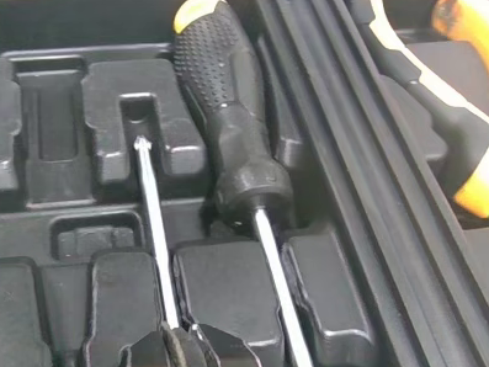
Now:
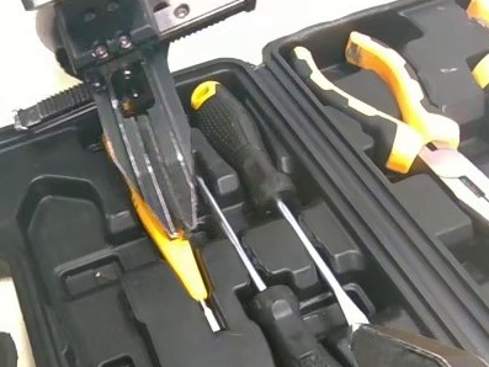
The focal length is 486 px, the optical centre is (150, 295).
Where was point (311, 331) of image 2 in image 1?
out of view
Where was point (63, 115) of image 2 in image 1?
out of view
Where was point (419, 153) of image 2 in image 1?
out of view
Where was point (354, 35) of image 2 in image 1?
out of view
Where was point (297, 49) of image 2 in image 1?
out of view
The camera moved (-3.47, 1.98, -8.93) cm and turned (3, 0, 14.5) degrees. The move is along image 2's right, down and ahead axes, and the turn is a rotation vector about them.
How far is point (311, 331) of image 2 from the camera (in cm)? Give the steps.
Same point in image 1: out of view, so can't triangulate
Estimated depth ≈ 18.4 cm
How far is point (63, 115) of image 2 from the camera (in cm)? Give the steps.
Same point in image 1: out of view, so can't triangulate
Estimated depth ≈ 24.5 cm
